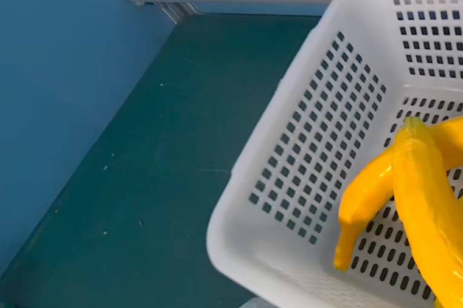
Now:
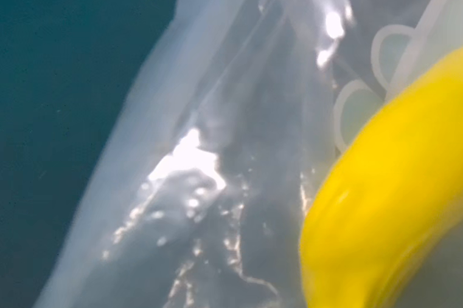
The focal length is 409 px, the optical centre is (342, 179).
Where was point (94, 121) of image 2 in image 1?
out of view
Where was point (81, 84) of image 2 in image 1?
out of view
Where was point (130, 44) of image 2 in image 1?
out of view
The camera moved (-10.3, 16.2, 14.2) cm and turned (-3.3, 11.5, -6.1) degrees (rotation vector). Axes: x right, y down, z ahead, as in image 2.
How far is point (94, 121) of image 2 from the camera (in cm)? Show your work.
Match in image 1: out of view, so can't triangulate
Depth by eye: about 18.9 cm
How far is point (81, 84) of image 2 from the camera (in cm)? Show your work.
Match in image 1: out of view, so can't triangulate
Depth by eye: about 20.3 cm
